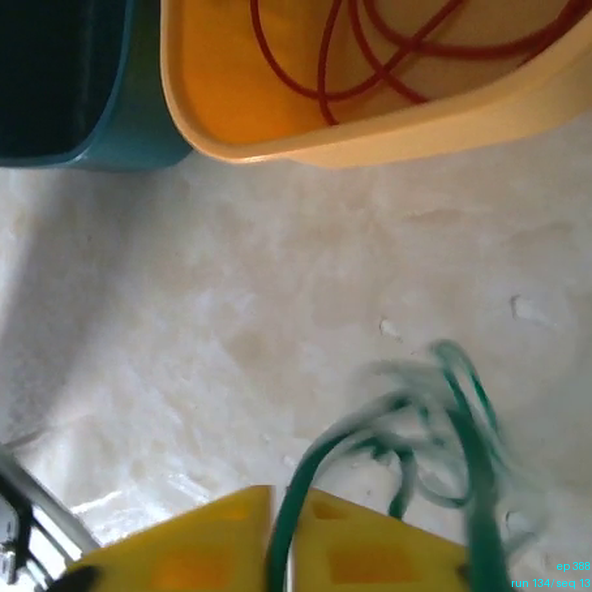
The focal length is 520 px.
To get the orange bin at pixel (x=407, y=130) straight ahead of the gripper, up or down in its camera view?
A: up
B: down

A

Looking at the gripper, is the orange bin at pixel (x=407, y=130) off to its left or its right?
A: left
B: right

B

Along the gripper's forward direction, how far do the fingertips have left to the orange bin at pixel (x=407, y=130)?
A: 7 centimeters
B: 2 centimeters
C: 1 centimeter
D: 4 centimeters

A

